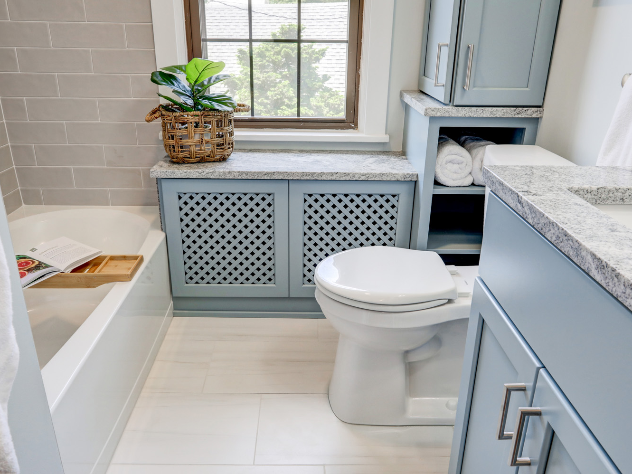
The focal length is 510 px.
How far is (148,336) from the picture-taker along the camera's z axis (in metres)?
1.93

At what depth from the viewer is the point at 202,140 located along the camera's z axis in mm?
2065

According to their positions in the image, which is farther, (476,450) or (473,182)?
(473,182)

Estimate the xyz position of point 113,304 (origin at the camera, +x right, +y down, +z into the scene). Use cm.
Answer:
(-65, 22, 160)

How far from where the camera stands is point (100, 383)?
57.5 inches

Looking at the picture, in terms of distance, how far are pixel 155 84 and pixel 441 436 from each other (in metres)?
1.85

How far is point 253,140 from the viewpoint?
2.33m

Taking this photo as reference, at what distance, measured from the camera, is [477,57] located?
179 centimetres

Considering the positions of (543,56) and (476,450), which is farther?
(543,56)

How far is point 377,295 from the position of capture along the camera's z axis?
4.97 ft

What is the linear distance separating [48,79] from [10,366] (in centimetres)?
199

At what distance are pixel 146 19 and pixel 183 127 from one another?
547 mm

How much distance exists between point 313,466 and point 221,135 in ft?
4.30

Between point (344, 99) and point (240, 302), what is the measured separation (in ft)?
3.52

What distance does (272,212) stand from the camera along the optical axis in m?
2.11

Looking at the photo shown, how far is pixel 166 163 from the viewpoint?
6.93ft

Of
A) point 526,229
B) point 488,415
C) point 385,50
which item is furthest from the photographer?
point 385,50

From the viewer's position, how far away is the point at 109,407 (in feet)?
5.01

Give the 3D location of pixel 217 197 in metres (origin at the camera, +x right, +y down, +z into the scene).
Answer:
(-0.41, -0.16, 2.09)

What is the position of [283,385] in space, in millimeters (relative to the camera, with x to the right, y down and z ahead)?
(-121, 548, 1864)

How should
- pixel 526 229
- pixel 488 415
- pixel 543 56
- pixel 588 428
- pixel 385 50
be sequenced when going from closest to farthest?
pixel 588 428
pixel 526 229
pixel 488 415
pixel 543 56
pixel 385 50

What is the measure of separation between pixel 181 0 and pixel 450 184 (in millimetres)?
1382

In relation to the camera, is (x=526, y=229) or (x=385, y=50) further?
(x=385, y=50)
